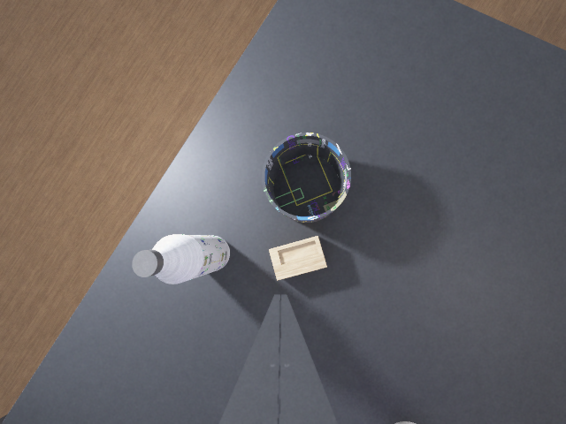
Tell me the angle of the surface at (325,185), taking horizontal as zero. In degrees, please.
about 0°
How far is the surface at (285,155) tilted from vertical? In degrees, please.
about 1°
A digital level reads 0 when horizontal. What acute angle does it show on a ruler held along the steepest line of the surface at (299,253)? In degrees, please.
about 0°
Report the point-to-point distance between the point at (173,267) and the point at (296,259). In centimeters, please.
about 20 cm
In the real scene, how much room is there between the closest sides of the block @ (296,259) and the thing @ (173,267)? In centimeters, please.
about 8 cm
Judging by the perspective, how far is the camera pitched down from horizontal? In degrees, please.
about 82°
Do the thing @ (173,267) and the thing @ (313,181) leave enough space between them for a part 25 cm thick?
no
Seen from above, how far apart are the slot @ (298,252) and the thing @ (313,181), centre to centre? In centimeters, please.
about 12 cm
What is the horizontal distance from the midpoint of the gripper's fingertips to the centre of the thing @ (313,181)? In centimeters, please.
about 12 cm
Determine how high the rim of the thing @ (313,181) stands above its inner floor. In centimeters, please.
about 9 cm
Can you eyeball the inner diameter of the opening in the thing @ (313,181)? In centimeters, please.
about 13 cm
